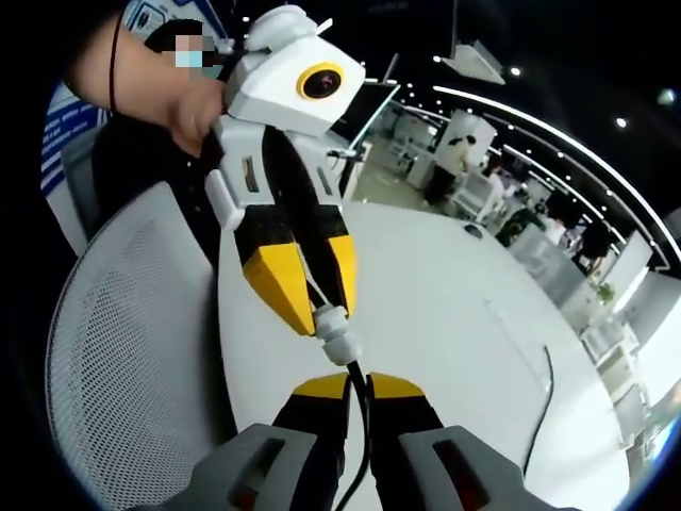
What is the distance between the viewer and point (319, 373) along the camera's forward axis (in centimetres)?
25.7

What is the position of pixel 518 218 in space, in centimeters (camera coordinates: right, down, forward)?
(197.5, -54.5, 206.8)

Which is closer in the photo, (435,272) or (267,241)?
(267,241)

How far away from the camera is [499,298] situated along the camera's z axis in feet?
1.819

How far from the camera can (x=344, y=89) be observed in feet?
0.372

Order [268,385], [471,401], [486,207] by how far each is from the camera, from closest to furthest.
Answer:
[268,385]
[471,401]
[486,207]

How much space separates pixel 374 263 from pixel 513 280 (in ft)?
2.053

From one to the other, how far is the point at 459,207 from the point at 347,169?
7.790 ft

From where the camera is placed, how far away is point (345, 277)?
0.427 ft

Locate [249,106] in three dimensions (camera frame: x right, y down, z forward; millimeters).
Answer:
(-57, -89, 94)

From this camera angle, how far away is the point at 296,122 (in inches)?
4.86

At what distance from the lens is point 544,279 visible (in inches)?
30.96

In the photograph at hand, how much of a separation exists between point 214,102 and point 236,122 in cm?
2.7

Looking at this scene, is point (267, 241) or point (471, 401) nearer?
point (267, 241)

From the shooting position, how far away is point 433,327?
38.2cm

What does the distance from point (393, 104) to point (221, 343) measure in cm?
598.0

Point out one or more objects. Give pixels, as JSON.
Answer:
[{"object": "black cable", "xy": [362, 411]}]

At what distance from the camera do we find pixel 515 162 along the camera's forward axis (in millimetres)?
2561
